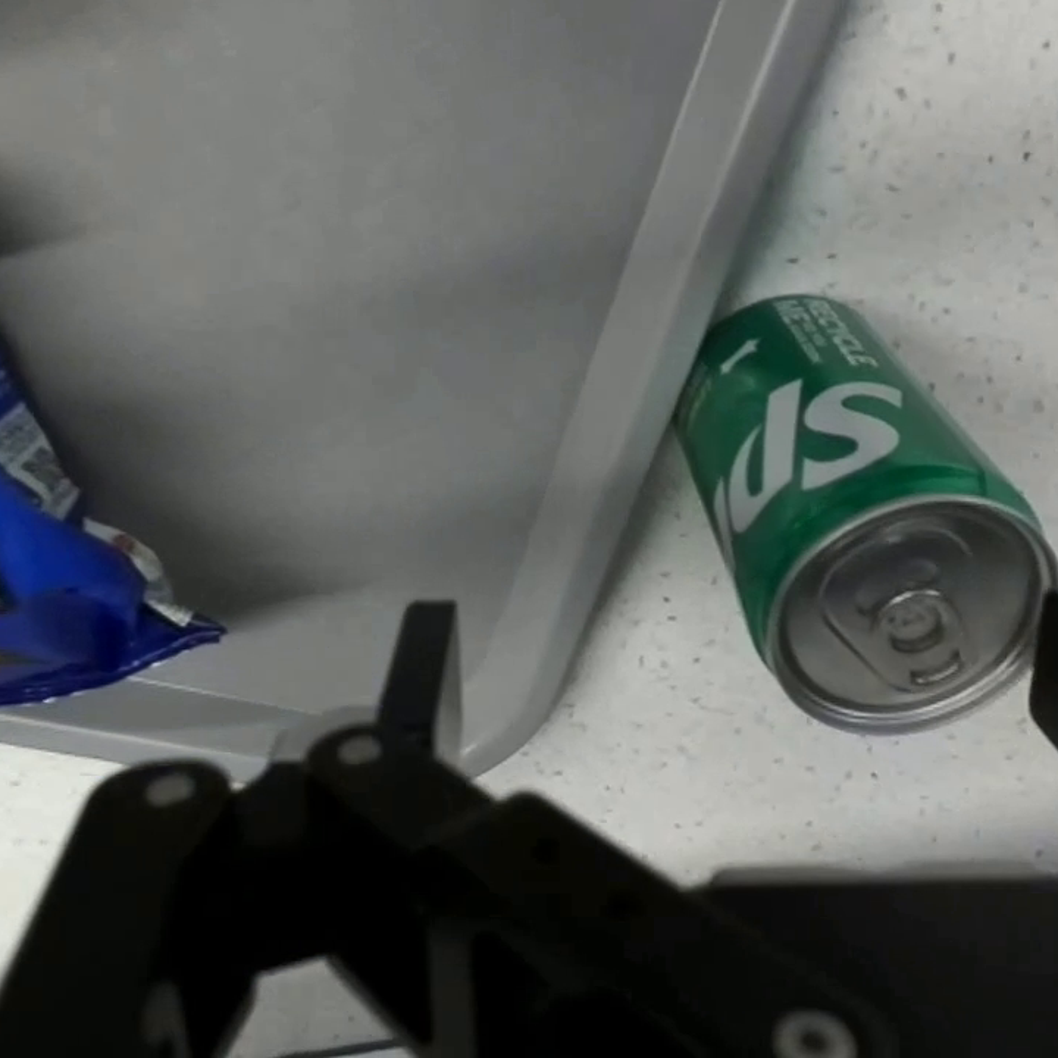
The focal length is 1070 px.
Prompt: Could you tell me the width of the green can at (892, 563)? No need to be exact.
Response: approximately 5 cm

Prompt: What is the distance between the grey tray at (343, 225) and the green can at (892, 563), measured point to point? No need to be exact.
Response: approximately 15 cm

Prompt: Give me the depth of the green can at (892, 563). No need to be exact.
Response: approximately 19 cm

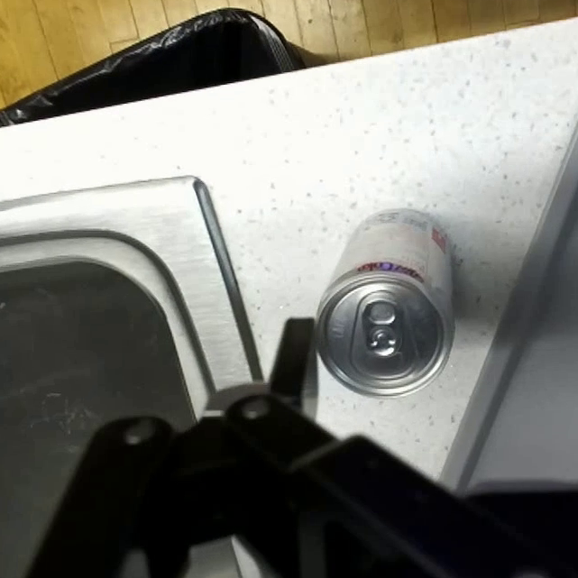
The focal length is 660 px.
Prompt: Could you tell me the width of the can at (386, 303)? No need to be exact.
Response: approximately 5 cm

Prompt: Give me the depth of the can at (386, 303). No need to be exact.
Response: approximately 26 cm

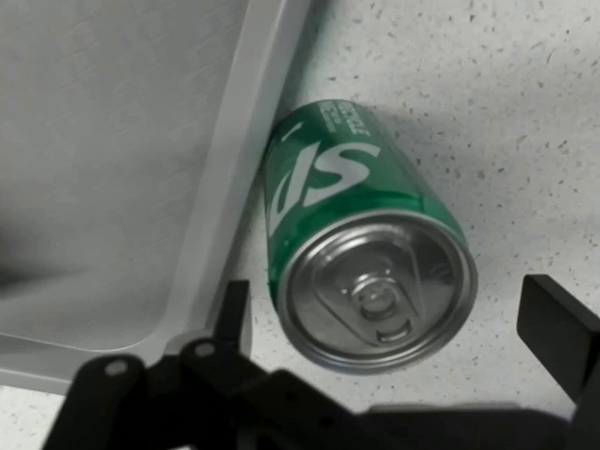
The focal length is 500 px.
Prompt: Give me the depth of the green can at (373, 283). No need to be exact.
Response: approximately 13 cm

